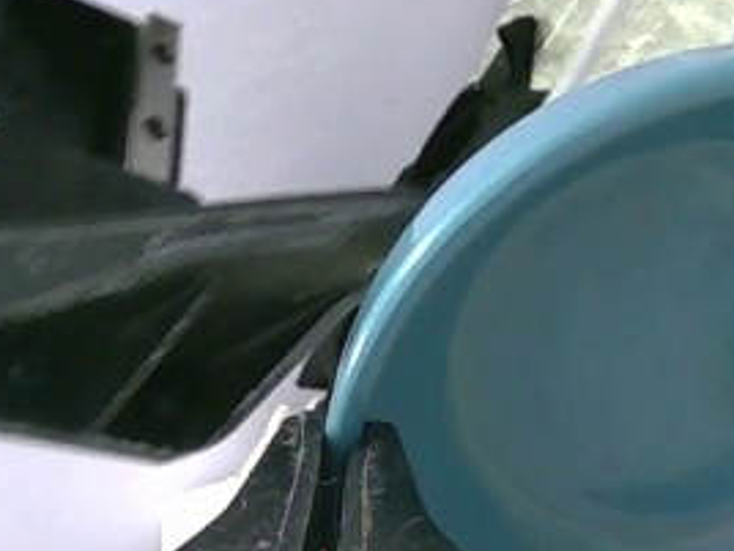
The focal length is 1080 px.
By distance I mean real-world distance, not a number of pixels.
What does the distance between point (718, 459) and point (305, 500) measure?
3.48 inches

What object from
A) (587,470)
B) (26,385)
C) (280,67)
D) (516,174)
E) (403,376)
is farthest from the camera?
(280,67)

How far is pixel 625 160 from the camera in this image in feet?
0.484

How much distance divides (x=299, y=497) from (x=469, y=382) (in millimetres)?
54

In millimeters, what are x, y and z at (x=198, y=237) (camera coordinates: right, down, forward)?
(-26, -6, 169)

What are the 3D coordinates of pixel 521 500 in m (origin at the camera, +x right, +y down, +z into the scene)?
(0.024, 0.035, 0.167)

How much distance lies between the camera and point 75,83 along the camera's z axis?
24.8 cm

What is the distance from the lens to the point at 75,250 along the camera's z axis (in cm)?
17.1

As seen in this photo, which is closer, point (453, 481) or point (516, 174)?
point (516, 174)

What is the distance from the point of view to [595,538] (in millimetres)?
171

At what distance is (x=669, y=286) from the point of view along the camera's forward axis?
6.31 inches

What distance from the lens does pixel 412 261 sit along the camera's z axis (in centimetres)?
12.6

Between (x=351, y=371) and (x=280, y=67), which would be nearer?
(x=351, y=371)

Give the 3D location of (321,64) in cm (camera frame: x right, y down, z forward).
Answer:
(-3.1, -14.5, 74.7)

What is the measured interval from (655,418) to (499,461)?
0.086ft

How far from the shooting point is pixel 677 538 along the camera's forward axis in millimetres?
173

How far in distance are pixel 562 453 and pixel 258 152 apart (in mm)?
617

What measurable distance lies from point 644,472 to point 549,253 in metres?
0.043

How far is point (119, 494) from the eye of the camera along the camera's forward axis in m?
0.863

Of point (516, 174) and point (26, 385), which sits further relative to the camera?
point (26, 385)

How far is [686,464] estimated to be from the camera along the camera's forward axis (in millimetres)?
172

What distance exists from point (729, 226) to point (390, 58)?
614 millimetres

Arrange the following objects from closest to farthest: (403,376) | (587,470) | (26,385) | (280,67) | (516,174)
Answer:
(516,174), (403,376), (587,470), (26,385), (280,67)
